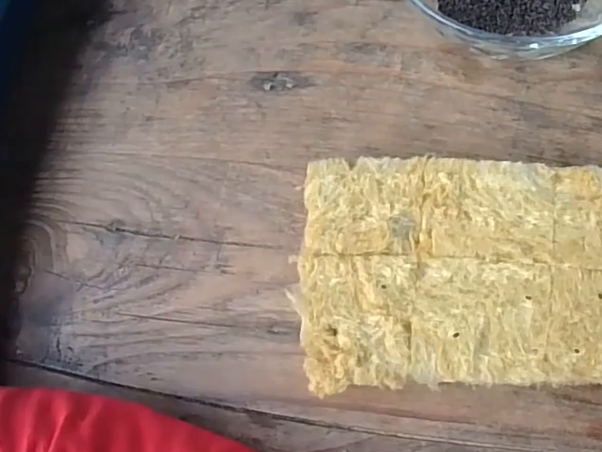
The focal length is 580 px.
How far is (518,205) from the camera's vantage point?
0.560ft

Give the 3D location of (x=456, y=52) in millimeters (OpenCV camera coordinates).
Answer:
(54, -67, 208)

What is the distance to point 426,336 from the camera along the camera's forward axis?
0.169m

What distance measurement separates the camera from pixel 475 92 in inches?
7.97

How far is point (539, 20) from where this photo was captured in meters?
0.192

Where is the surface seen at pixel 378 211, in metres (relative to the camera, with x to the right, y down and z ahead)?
(0.024, -0.004, 0.179)

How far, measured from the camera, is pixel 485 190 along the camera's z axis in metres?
0.174

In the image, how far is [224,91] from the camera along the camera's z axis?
22.3 centimetres

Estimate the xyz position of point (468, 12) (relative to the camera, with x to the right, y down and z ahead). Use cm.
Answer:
(5.4, -8.0, 19.7)

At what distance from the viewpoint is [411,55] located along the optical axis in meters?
0.211

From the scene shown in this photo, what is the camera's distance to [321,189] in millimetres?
185

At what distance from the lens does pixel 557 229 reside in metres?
0.167
